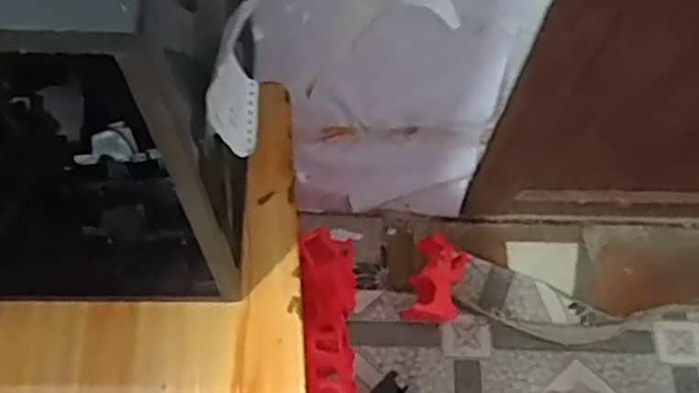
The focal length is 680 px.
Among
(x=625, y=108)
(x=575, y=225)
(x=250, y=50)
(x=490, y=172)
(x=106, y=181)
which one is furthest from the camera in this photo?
(x=575, y=225)

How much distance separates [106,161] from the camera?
2.132 ft

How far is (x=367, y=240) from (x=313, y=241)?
156 mm

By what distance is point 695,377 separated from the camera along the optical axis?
1.206 metres

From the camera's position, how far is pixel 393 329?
4.062 feet

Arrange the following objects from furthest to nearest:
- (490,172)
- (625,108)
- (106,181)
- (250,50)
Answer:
1. (490,172)
2. (625,108)
3. (250,50)
4. (106,181)

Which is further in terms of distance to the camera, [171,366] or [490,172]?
[490,172]

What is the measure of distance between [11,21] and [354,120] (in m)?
0.709

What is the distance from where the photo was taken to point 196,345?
69.0cm

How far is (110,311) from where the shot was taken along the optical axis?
2.302 ft

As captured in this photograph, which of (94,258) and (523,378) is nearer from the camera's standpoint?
(94,258)

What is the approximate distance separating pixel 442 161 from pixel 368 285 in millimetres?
290

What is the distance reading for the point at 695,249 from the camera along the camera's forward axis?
1.353 m

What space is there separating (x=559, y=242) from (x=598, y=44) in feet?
1.594

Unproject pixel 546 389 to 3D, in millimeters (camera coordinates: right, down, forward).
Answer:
(347, 341, 1197)

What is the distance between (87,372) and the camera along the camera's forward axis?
2.208 ft

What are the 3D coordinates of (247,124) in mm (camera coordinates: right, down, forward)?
(-94, -66, 626)

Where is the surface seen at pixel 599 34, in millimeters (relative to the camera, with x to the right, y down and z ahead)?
(331, -214, 897)

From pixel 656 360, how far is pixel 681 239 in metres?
0.267

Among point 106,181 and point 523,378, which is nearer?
point 106,181

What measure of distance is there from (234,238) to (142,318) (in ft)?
0.433

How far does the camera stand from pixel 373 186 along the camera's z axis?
1.195m

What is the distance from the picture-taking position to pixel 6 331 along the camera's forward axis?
691 millimetres
